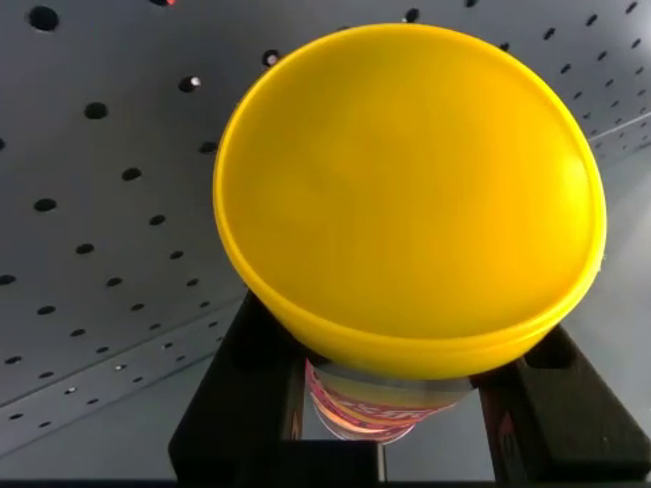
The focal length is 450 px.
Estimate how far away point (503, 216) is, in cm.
7.2
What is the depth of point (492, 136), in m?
0.077
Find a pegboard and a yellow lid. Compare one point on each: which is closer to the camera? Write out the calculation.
Pegboard: at (82, 92), depth ≈ 12.9 cm
Yellow lid: at (410, 197), depth ≈ 7.4 cm
Comparison: 7.4 < 12.9
Closer: yellow lid
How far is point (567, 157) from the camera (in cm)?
7.5
